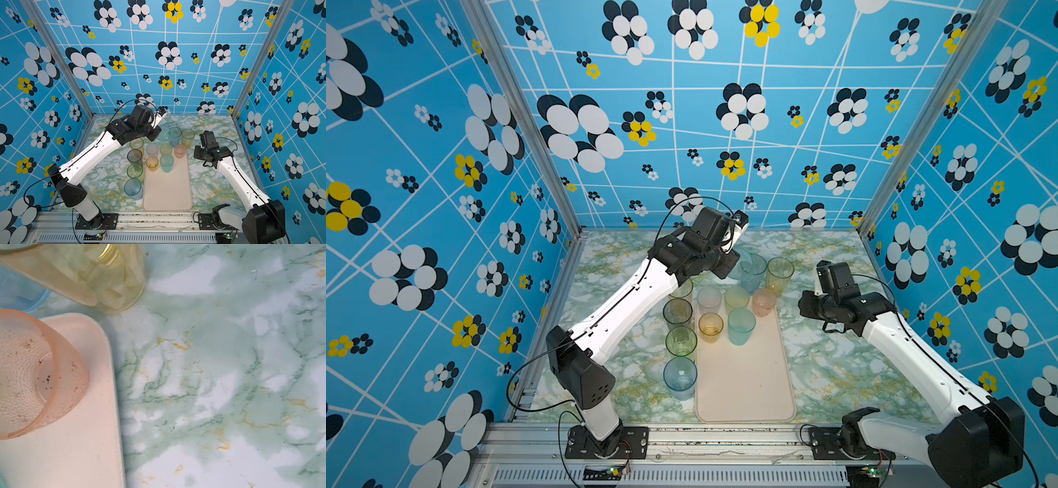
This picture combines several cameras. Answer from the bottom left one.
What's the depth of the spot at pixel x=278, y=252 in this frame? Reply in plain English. Close to 9.7 inches.
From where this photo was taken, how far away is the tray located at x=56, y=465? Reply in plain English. It's roughly 10.0 inches from the lens.
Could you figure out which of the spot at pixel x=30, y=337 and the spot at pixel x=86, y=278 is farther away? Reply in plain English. That would be the spot at pixel x=30, y=337.
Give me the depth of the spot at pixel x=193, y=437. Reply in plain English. The depth is 9.6 inches.
